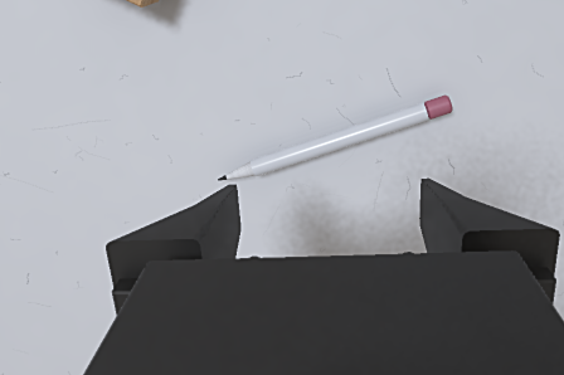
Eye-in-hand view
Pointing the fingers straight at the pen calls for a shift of 0.8 cm to the right and 0.0 cm up.
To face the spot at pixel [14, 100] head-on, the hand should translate 14.4 cm to the left and 1.6 cm up.
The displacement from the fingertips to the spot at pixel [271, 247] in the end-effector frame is 2.8 cm to the left, 6.3 cm down and 7.6 cm forward.
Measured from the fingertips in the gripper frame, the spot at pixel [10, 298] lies 17.0 cm to the left, 9.6 cm down and 7.7 cm forward.
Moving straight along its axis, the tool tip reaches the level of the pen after 6.7 cm.
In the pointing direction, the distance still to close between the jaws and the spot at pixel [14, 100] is 7.4 cm.
